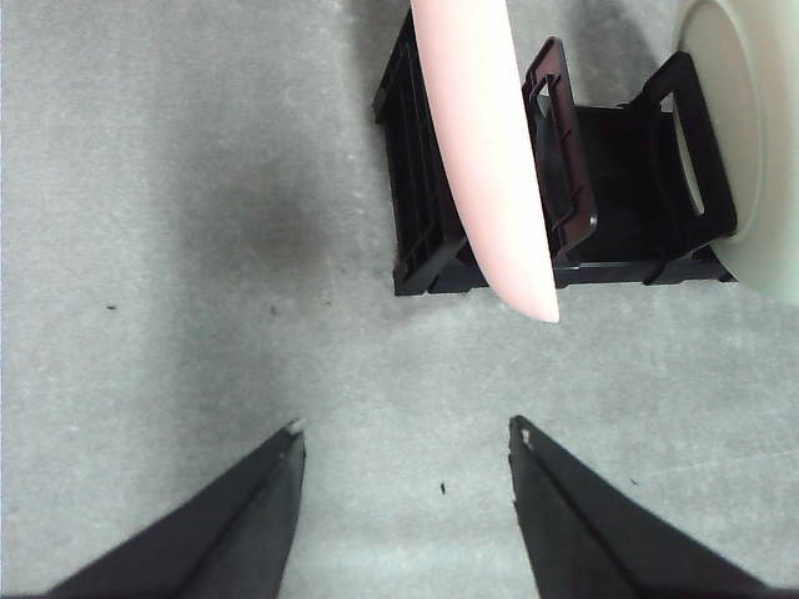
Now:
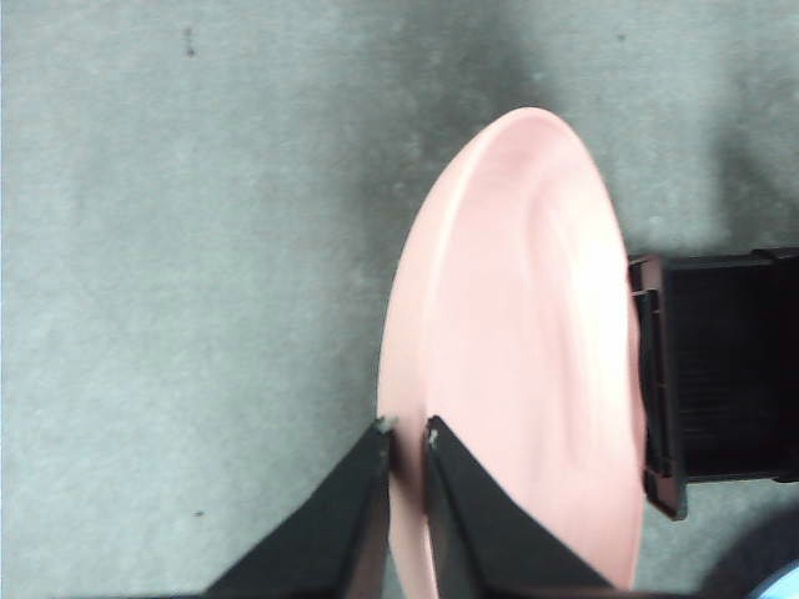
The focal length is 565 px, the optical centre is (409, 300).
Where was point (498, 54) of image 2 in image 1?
out of view
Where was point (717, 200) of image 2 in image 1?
[577, 77]
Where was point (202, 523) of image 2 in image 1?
[113, 317]
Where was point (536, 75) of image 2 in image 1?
out of view
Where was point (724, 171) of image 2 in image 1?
[579, 58]
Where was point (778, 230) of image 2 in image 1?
[622, 103]
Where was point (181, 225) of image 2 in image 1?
[106, 31]
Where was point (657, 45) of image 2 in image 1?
out of view
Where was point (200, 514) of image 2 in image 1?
[110, 307]
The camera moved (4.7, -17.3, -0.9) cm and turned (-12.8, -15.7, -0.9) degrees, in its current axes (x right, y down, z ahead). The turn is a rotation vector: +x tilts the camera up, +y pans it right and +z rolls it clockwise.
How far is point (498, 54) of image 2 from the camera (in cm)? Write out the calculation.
Same point in image 1: out of view, so can't triangulate
Depth: about 31.2 cm
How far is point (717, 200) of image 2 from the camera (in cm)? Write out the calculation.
Same point in image 1: (577, 77)
Lens distortion: small
With the camera's turn undone = (577, 77) rotated by (12.8, 15.7, 0.9) degrees = (812, -130)
Shift in y = -130 - 200 = -330 px
Pixels from centre = -130 - 300 = -430 px
Depth = (focal length * move down - pixels from centre * move ahead) / shift = (565 * (-17.3) - (-430) * (-0.9)) / (-330) = (-9774.5 - 387) / (-330) = -10161.5 / (-330) = 30.8 cm
